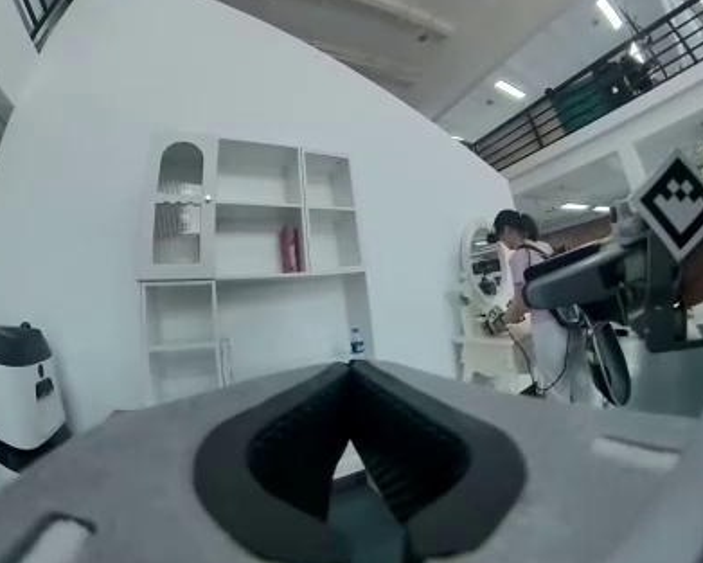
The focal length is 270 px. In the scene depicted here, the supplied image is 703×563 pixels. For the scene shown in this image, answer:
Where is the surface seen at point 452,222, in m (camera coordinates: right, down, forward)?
(0.781, -0.444, 1.980)

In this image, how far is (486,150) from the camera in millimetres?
4587

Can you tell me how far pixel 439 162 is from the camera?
2.01m

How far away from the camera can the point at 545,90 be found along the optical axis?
3610mm

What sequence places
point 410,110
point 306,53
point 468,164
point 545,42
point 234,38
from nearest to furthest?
point 234,38 → point 306,53 → point 410,110 → point 468,164 → point 545,42

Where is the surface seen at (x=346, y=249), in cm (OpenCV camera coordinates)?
(-3.0, -17.6, 147.3)

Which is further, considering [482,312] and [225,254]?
[482,312]

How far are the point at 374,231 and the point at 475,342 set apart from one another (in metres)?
0.98

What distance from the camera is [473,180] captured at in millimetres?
2180

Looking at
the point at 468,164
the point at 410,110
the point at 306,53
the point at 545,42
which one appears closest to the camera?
the point at 306,53

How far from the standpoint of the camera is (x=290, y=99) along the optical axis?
1488mm

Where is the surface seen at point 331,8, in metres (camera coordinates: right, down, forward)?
(-0.328, -4.307, 2.988)

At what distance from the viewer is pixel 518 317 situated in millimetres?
1464

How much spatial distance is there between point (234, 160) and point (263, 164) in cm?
15.8

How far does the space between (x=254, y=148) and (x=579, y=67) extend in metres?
6.01

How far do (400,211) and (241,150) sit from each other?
1.07 metres

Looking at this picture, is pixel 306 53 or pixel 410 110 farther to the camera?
pixel 410 110

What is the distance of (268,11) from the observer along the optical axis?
288.6 centimetres

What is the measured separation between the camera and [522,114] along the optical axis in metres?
3.80

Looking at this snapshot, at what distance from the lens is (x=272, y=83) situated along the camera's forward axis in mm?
1441

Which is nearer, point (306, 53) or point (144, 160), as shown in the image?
point (144, 160)

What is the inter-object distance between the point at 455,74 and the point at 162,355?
5862mm

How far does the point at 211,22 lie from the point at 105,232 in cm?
165.5
